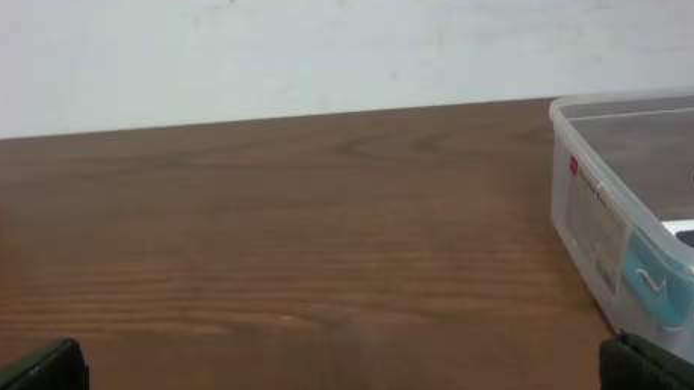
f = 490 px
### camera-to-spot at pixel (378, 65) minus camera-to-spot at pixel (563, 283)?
approximately 25.3 centimeters

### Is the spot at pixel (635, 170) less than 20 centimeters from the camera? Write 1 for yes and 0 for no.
0

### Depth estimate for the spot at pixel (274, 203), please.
approximately 46.1 centimeters

